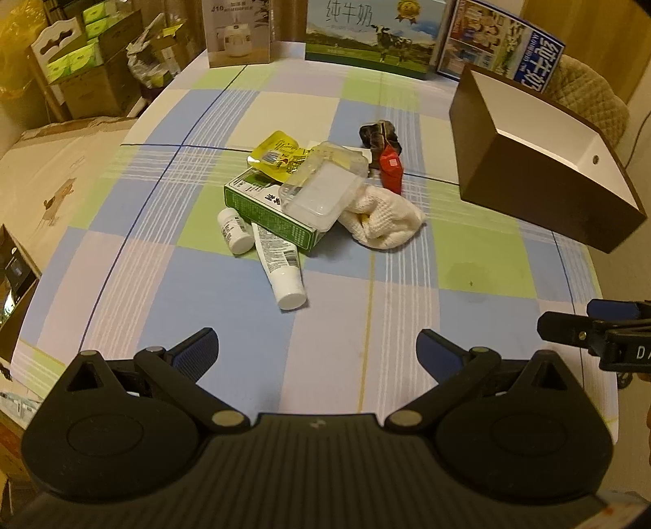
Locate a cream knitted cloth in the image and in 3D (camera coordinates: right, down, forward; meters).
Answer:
[382, 222], at (0.065, -0.037, 0.302)

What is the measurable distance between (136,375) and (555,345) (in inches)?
15.96

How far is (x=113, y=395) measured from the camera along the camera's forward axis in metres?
0.06

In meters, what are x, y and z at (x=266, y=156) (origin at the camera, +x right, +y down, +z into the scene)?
(-0.058, -0.114, 0.324)

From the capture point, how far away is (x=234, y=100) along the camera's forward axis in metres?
0.47

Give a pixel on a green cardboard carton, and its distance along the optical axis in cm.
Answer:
(268,211), 30.5 cm

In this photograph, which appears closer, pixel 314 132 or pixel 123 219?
pixel 123 219

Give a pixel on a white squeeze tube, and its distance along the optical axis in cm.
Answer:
[280,264], 28.9 cm

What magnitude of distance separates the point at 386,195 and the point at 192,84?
48.1cm

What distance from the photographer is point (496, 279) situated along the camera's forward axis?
0.32m

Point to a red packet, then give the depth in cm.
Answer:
[391,169], 35.1 cm

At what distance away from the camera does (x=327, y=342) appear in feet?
0.90

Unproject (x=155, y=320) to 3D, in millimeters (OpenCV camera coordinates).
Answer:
(-164, 63, 272)

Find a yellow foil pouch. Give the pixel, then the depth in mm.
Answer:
(276, 154), 329 mm

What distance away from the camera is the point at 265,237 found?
318mm

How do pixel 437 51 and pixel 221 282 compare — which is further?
pixel 437 51

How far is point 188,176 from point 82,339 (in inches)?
9.88

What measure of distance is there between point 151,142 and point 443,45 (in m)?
0.65

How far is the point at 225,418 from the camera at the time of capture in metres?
0.06

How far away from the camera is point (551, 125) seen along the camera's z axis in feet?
1.42

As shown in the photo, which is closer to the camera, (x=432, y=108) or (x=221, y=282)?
(x=221, y=282)

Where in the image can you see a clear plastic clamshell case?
(321,191)

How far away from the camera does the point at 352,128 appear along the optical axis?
0.45 meters
